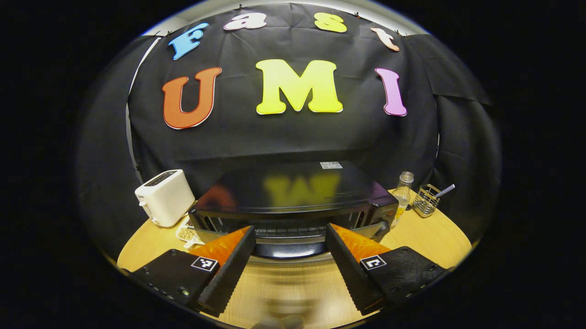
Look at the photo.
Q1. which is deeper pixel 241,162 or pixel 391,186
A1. Pixel 391,186.

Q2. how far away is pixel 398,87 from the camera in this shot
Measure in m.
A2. 0.502 m.

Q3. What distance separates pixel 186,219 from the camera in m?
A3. 0.367 m.

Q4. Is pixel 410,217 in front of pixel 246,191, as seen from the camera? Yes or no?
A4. No.

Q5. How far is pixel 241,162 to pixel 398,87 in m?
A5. 0.883 m.

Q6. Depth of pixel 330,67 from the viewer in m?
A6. 0.494 m.

